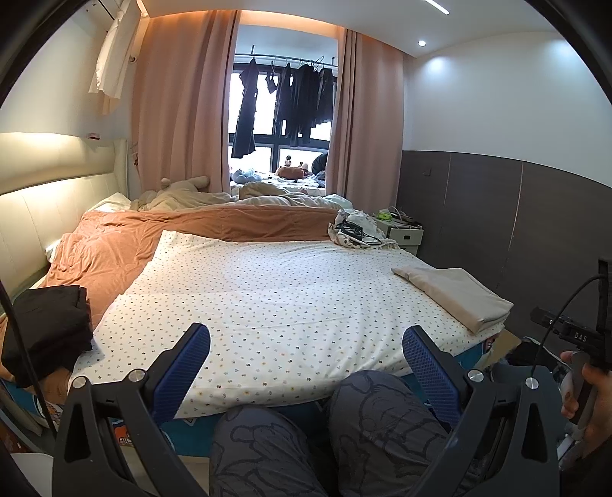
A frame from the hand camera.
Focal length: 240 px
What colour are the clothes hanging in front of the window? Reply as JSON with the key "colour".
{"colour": "black"}
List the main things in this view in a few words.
Bed, bedding, curtains, window, hanging clothes, folded cloths, gripper jaws
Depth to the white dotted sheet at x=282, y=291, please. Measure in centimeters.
67.4 cm.
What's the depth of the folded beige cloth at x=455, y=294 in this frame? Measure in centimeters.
60.8 cm.
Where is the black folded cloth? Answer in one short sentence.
It is on the left side of the bed, near the headboard.
